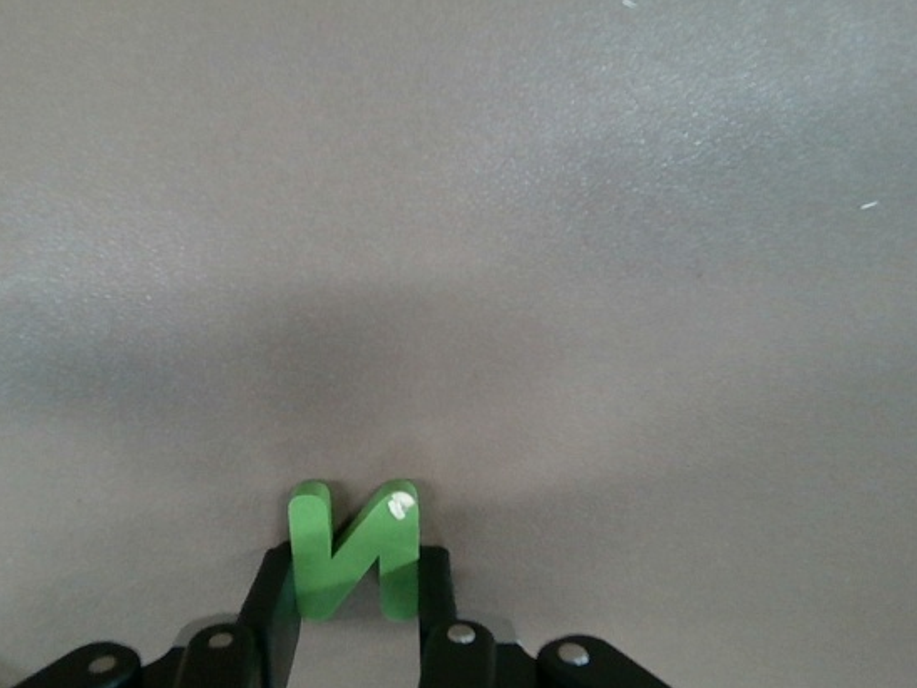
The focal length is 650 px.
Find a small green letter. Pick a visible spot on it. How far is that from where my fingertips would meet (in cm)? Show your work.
Where the fingertips would meet: pixel (356, 583), depth: about 16.4 cm
Small green letter: pixel (385, 533), depth: about 14.8 cm
Ahead = object depth - fingertip depth = 14.8 - 16.4 = -1.6 cm
Right of the fingertips: about 0.8 cm
Down from the fingertips: about -1.7 cm
Straight-line distance = sqrt(ahead^2 + right^2 + down^2) = sqrt((-1.6)^2 + 0.8^2 + (-1.7)^2) = 2.5 cm
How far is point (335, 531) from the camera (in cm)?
15.6
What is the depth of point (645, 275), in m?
0.144
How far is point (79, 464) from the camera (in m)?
0.157
